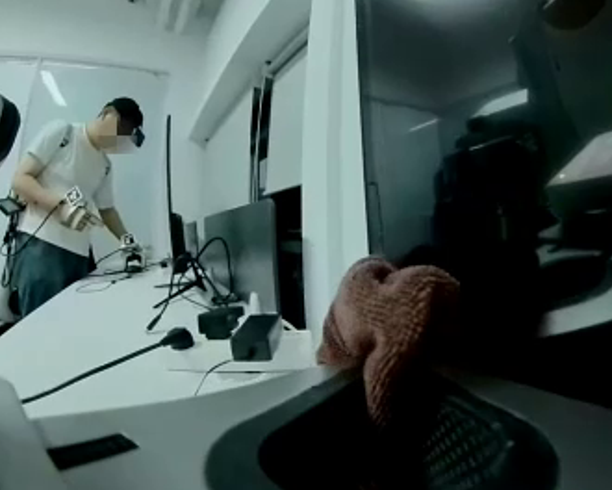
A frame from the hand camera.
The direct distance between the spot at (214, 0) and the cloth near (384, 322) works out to 3191 mm.
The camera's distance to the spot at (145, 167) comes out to 2334 mm.
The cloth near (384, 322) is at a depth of 86 mm.
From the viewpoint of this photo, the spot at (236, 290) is 797 mm away.
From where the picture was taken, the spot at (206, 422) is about 66 mm away.
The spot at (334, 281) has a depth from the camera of 525 mm.
